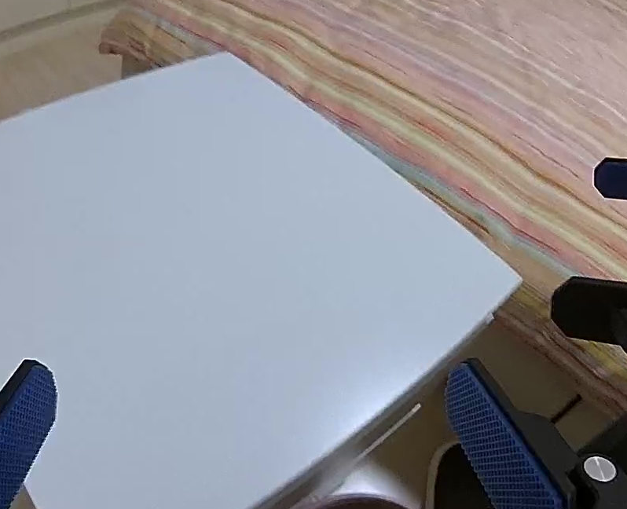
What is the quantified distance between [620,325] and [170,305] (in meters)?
0.236

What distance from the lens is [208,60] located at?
0.480 meters

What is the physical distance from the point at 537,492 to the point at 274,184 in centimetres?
31.3

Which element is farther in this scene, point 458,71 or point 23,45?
point 23,45

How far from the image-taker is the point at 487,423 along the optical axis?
94mm

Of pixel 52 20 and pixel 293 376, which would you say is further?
pixel 52 20

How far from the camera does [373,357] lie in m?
0.278

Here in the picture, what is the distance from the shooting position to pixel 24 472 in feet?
0.271

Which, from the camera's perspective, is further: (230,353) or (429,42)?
(429,42)

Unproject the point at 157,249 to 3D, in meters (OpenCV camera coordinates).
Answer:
(-0.101, -0.003, 0.301)

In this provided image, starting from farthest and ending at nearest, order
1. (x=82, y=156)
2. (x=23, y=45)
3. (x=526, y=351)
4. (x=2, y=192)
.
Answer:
(x=23, y=45) > (x=526, y=351) > (x=82, y=156) > (x=2, y=192)

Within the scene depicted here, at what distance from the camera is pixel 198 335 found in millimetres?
265

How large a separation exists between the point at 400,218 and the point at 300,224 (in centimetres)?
7.8

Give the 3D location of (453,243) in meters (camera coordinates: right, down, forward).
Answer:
(0.106, -0.008, 0.353)

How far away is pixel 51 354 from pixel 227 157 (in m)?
0.207

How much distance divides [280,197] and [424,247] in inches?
4.40

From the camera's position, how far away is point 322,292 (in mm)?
302

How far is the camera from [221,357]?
0.259 m

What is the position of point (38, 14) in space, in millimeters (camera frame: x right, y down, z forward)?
(-917, -824, 1301)

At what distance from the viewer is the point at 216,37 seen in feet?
2.473

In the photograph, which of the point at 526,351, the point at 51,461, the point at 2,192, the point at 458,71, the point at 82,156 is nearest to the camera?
the point at 51,461

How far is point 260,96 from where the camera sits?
44.4 centimetres

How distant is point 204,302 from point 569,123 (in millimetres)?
676
